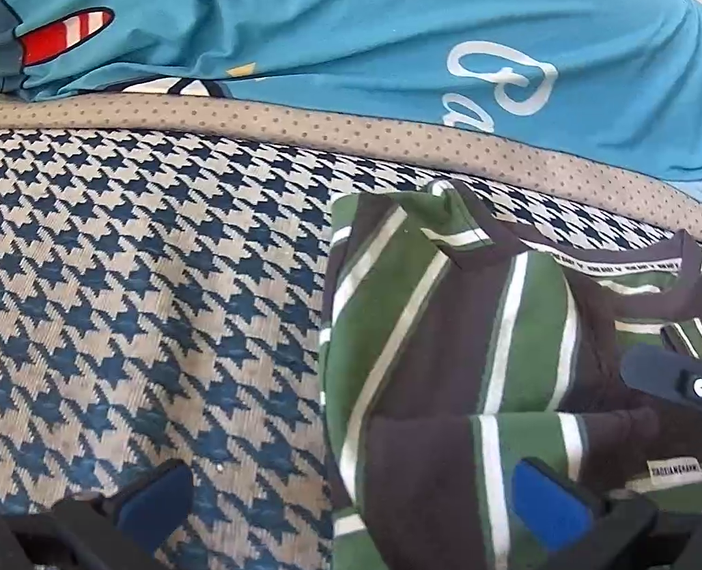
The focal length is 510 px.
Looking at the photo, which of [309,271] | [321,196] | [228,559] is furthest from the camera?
[321,196]

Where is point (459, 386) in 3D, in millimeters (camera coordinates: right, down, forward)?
(44, 40, 198)

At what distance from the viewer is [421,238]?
24.7cm

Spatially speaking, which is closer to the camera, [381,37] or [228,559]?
[228,559]

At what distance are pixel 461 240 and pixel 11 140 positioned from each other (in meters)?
0.29

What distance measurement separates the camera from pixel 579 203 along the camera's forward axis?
335 mm

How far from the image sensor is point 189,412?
0.18 metres

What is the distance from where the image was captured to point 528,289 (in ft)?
0.78

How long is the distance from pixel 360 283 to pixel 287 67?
182mm

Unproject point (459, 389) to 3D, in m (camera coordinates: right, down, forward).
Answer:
(0.044, 0.041, 0.198)

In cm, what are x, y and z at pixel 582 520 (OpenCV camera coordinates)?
(4.7, 4.6, 8.7)

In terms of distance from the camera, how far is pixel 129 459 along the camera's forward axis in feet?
0.52

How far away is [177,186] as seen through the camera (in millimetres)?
264

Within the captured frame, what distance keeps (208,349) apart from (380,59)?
22.6cm

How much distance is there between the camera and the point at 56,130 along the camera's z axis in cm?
29.4

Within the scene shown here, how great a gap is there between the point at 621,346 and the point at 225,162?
240mm

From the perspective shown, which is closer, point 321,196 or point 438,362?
point 438,362

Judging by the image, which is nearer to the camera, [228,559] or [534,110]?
[228,559]

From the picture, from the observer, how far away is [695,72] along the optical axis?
0.30 m

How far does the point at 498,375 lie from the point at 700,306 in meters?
0.17

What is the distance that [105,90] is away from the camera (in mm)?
301

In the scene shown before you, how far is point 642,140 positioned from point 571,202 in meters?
0.09

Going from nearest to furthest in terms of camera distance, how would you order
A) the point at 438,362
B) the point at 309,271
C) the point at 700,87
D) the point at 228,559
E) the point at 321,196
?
the point at 228,559 < the point at 438,362 < the point at 309,271 < the point at 321,196 < the point at 700,87
